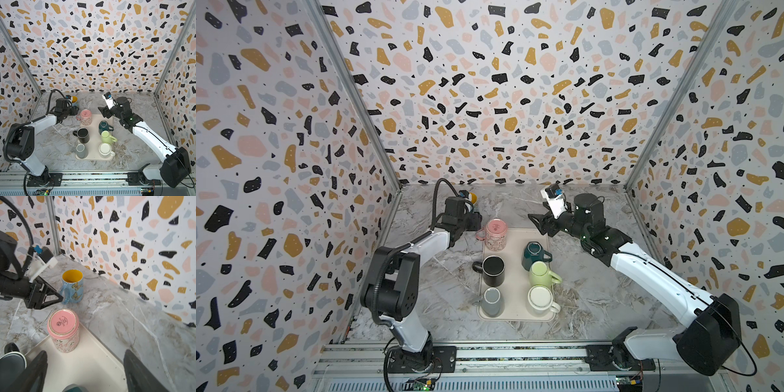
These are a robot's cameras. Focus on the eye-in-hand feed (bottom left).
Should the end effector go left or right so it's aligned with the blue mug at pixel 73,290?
Left.

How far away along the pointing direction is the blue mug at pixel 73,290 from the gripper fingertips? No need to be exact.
0.33 metres.

